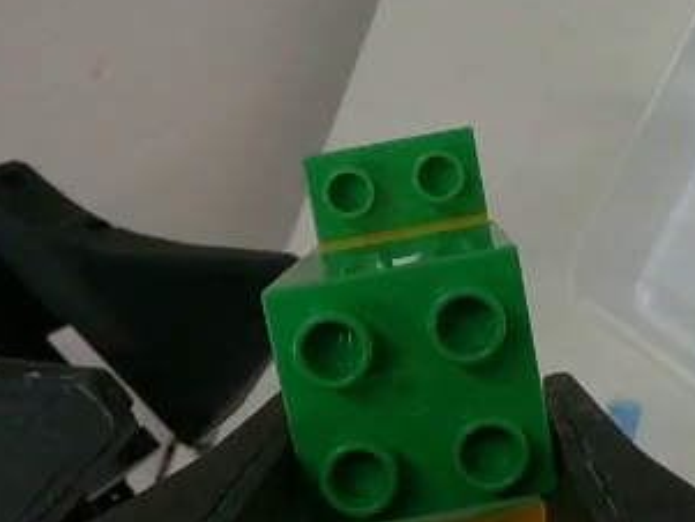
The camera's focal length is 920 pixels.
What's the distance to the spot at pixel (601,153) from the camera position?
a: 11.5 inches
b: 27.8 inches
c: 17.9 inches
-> c
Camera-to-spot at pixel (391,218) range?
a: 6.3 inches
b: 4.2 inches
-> a
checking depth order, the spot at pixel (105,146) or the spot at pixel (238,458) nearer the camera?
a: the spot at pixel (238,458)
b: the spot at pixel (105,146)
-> a
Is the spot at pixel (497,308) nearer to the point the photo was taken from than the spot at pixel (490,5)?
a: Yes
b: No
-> a
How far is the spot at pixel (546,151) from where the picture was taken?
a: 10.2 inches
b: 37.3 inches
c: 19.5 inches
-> c
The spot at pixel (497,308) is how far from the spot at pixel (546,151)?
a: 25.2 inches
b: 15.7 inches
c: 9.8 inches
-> b
